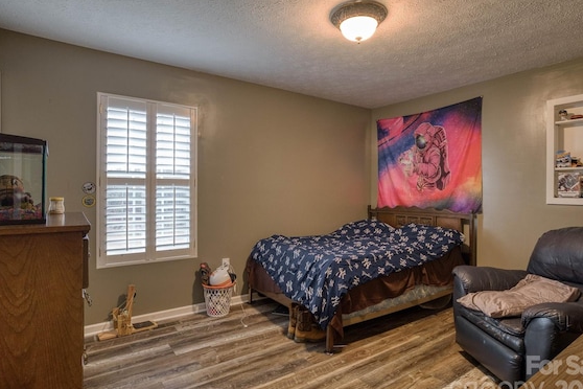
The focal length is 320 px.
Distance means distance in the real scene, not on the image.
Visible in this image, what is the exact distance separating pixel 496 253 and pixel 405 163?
1.54m

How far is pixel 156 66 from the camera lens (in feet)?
10.6

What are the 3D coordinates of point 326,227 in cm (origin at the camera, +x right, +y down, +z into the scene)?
(49, 45, 443)

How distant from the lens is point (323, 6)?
7.09 ft

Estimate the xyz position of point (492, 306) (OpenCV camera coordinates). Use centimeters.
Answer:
(135, 75, 213)

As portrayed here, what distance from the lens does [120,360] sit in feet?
8.18

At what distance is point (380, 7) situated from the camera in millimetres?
2122

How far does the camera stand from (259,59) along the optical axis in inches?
120

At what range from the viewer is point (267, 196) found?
391 cm

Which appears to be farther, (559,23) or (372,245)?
(372,245)

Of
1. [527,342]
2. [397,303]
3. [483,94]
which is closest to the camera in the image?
[527,342]

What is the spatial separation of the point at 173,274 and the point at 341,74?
8.94 feet

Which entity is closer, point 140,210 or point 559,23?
point 559,23

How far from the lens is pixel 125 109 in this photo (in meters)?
3.04

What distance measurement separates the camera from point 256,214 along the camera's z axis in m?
3.82

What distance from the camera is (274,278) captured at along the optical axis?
3171 millimetres

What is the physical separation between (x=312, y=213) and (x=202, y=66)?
220cm

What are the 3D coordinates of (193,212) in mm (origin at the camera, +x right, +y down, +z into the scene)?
(-1019, 191, 3396)

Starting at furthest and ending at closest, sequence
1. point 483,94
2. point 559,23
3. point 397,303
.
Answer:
point 483,94, point 397,303, point 559,23

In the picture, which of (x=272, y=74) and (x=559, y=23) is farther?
(x=272, y=74)

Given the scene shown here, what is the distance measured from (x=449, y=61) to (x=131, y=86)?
9.99 feet

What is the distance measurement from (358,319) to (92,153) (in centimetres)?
276

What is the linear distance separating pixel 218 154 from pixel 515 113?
3183 mm
